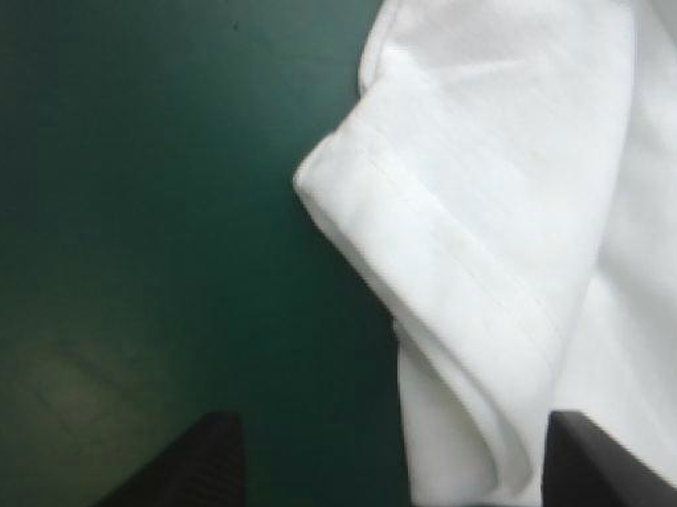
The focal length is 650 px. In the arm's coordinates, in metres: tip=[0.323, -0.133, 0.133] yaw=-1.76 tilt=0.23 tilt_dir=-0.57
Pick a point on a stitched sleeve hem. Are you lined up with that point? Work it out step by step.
Stitched sleeve hem: at (437, 283)
Going straight down, the gripper lands at: (381, 380)
Gap right in the image ≈ 0.013 m
Gap up in the image ≈ 0.026 m
Image right, in the arm's axes = (cos(yaw), sin(yaw)) = (cos(-1.76), sin(-1.76)) = (-0.188, -0.982)
Image up, in the arm's axes = (-sin(yaw), cos(yaw)) = (0.982, -0.188)
Move = gap right × image right + gap up × image up = 0.013 × (-0.188, -0.982) + 0.026 × (0.982, -0.188) = (0.023, -0.018) m
New position = tip + move = (0.323, -0.133) + (0.023, -0.018) = (0.346, -0.151) m
Distance to move = √(0.023² + (-0.018)²) = 0.029 m
Lined up (within 0.02 m)? 0.029 ≥ 0.02, so no
